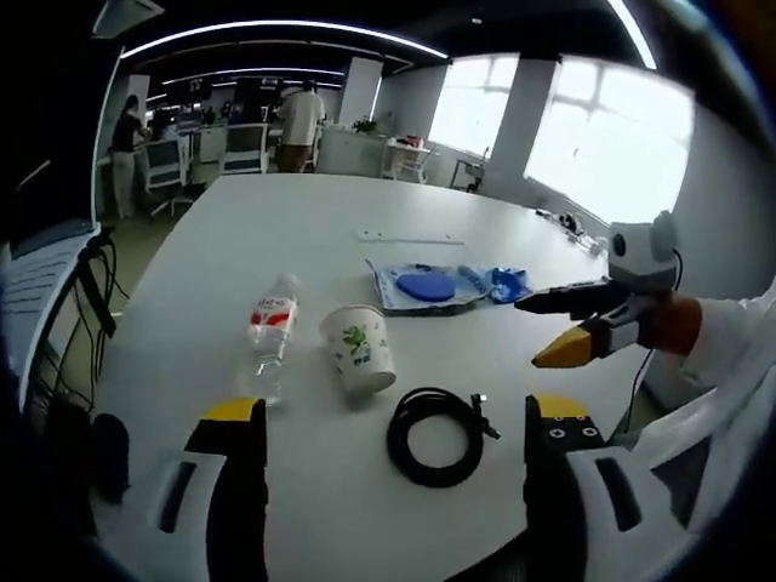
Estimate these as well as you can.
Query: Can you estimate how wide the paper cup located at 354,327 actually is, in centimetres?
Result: 6.2 cm
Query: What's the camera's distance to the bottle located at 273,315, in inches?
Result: 9.7 in
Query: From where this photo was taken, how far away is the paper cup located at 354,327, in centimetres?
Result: 25.6 cm
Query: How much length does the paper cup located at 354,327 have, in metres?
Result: 0.095 m
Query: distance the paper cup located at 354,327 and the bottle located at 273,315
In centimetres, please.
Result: 8.8 cm
